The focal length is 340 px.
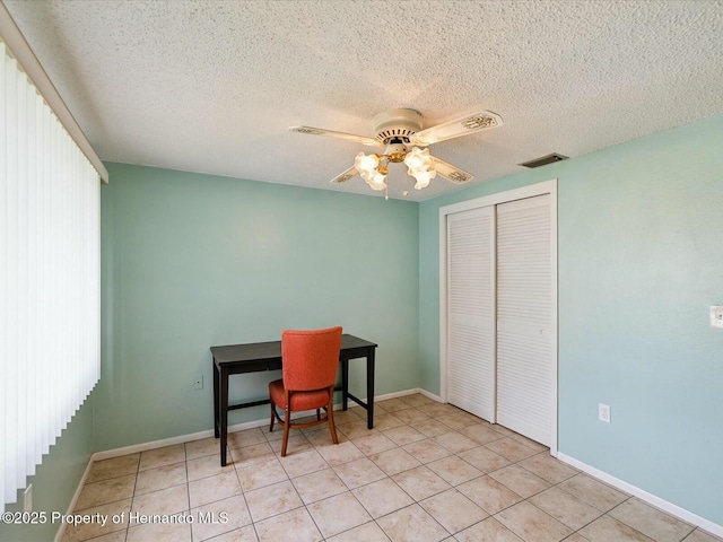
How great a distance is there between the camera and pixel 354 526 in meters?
1.91

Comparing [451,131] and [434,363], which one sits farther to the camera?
[434,363]

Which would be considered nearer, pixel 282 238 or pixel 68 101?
pixel 68 101

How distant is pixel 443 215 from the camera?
3.78m

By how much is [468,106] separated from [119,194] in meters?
2.62

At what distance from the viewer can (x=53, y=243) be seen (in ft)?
5.21

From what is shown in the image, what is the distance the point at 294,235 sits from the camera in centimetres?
337

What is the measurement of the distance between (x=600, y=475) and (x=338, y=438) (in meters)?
1.95

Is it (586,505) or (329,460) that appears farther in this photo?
(329,460)

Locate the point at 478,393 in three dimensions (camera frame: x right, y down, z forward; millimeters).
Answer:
(1165, 1221, 3402)

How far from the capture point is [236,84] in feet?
5.15

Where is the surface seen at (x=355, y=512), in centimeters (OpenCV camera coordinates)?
(-4, 144, 203)

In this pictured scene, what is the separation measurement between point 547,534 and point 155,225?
338 centimetres

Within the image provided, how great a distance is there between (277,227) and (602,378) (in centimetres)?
290

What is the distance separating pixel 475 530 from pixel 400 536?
0.42 metres

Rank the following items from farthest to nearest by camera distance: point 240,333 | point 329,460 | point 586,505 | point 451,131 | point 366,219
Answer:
point 366,219 > point 240,333 > point 329,460 > point 586,505 > point 451,131

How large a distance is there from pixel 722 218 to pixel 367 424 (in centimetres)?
291

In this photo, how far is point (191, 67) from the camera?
1.44 meters

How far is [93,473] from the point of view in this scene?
7.91 ft

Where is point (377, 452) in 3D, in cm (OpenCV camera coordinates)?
(13, 145, 273)

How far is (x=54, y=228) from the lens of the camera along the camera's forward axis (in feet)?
5.26

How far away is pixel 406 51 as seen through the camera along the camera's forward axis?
1337 mm

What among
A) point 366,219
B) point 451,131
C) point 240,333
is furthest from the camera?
point 366,219
